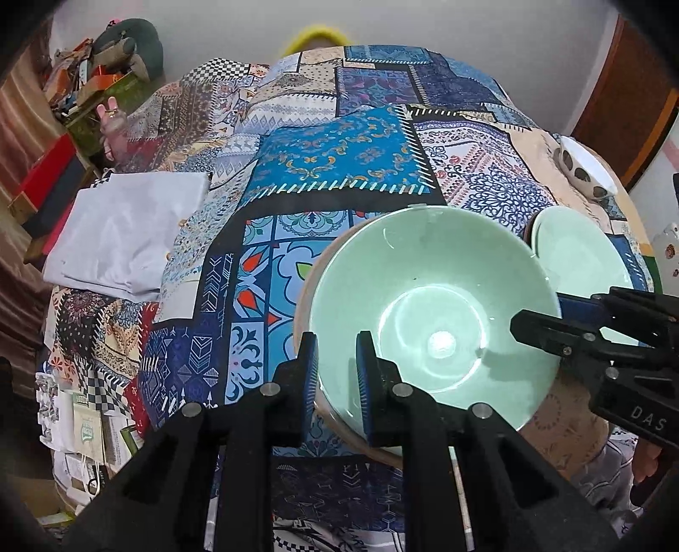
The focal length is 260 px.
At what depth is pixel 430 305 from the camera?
0.164m

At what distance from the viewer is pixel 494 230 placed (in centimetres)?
14.6

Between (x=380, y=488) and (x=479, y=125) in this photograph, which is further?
(x=479, y=125)

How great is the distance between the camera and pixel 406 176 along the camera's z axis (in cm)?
25.9

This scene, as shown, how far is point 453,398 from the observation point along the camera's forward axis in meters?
0.134

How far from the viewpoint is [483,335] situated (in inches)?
5.96

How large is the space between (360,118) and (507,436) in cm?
37.0

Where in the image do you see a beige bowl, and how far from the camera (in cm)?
(306, 297), 14.0 cm

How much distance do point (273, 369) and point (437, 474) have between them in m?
0.141

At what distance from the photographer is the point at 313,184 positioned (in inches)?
9.75

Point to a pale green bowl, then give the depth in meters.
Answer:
[429, 314], 0.162 meters

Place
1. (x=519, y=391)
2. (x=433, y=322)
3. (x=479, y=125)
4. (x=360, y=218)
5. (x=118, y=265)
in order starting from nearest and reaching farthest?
(x=519, y=391) → (x=433, y=322) → (x=360, y=218) → (x=479, y=125) → (x=118, y=265)

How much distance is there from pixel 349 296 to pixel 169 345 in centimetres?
15.7

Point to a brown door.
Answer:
(627, 93)

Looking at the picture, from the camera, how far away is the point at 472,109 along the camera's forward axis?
44.6cm

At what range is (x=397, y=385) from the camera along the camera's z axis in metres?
0.080

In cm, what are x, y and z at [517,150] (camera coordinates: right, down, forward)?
(27.2, -18.9, 29.9)

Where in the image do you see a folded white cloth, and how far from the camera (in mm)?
(127, 229), 393 mm

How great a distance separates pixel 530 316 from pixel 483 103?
59.1 cm

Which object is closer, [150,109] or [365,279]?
[365,279]

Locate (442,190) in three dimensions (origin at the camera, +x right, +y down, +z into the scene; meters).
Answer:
(0.109, -0.090, 0.252)
